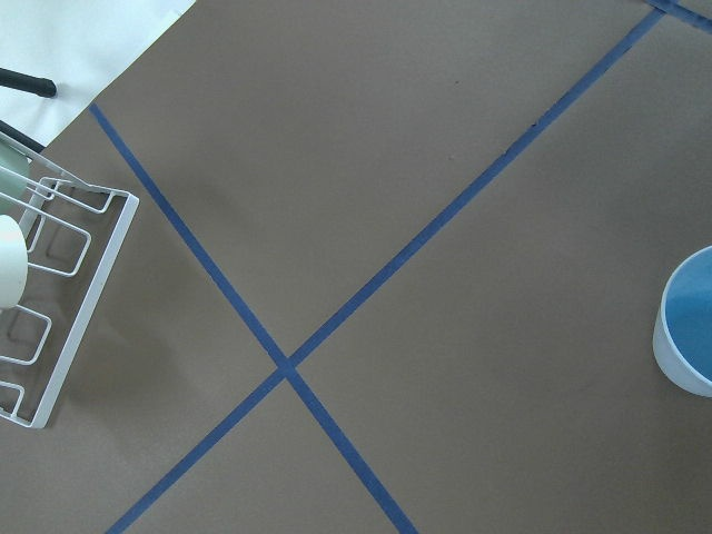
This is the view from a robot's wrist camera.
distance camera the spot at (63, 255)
50.7 cm

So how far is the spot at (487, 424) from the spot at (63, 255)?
42.5 cm

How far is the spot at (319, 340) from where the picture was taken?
39.4 cm

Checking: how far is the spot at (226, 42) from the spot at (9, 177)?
24.5 cm

